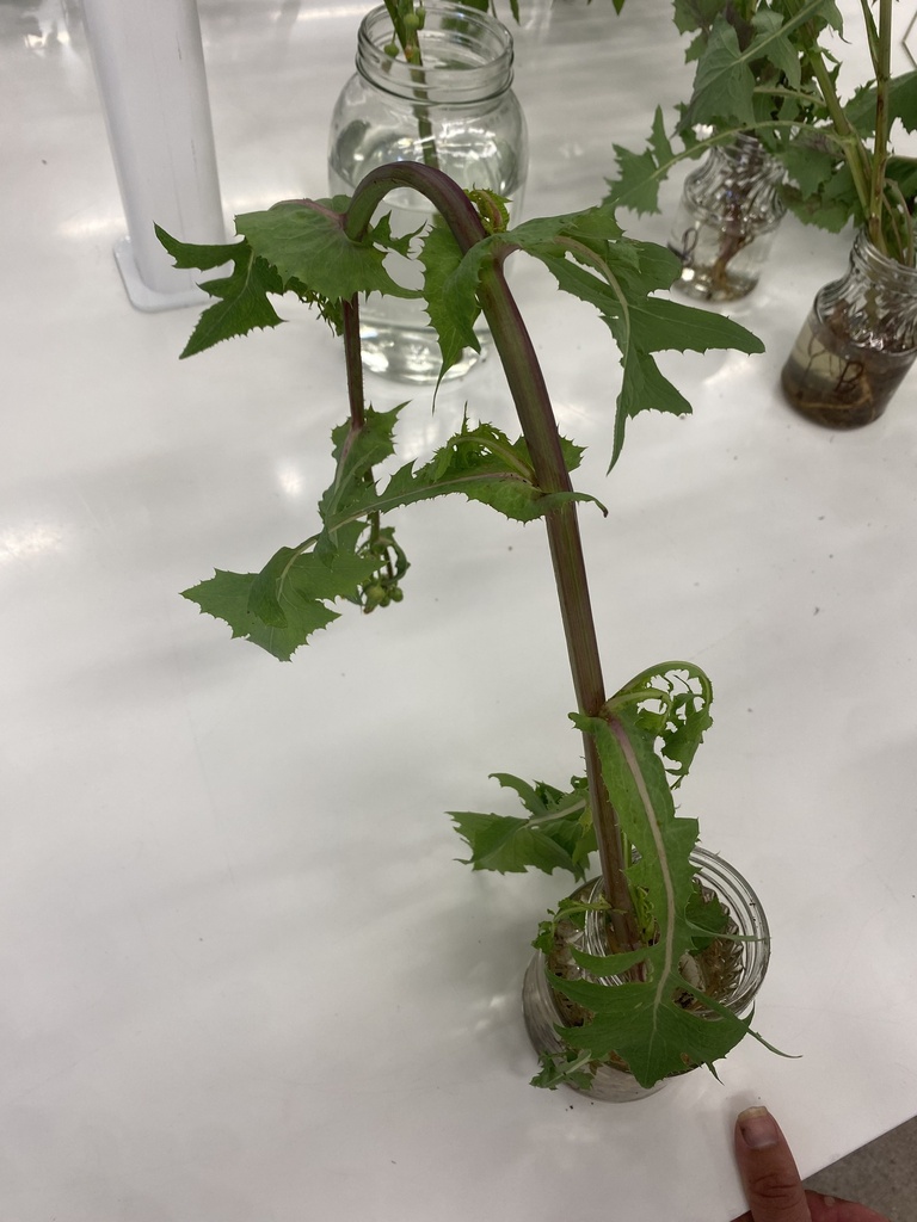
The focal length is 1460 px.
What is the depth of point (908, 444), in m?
0.710
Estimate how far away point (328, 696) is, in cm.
60.1
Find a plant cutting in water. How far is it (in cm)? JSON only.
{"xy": [518, 493], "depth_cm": 39.4}
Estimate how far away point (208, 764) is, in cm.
57.9
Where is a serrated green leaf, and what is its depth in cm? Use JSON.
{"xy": [461, 474], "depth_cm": 40.2}
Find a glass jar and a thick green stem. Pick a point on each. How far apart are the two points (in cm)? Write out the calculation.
Glass jar: at (594, 940), depth ≈ 47.4 cm
Thick green stem: at (547, 480), depth ≈ 39.6 cm
Difference in the image plane ≈ 14.4 cm
Depth difference = 47.4 - 39.6 = 7.8 cm
Total distance = √(difference in the image plane² + depth difference²) = √(14.4² + 7.8²) = 16.4 cm
